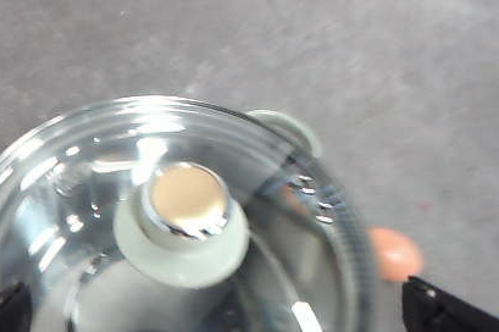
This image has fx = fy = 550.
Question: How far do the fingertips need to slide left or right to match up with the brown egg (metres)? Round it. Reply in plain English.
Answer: Compared with the fingertips, the brown egg sits off to the side by 0.15 meters right.

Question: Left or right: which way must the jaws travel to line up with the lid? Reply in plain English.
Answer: Relative to my fingers, the lid is on my left.

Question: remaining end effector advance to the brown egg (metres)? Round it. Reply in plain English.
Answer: Projected onto the approach axis, the distance from the fingertips to the brown egg comes to 0.30 meters.

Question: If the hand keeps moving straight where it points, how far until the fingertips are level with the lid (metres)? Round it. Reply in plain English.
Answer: Only counting the approach direction, the lid is forward of the fingertip plane by 0.13 meters.

